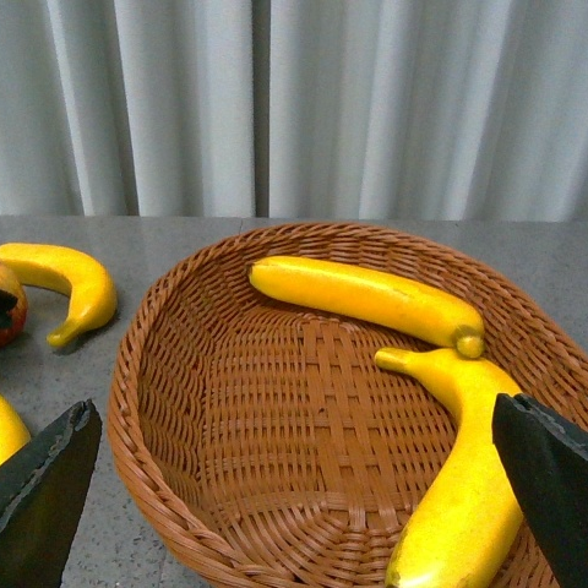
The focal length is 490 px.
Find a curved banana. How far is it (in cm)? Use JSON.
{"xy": [410, 306], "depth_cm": 35.0}
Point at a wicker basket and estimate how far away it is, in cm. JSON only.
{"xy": [278, 459], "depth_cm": 27.8}
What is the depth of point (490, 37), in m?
0.534
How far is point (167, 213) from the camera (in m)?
0.669
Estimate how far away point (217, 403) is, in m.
0.317
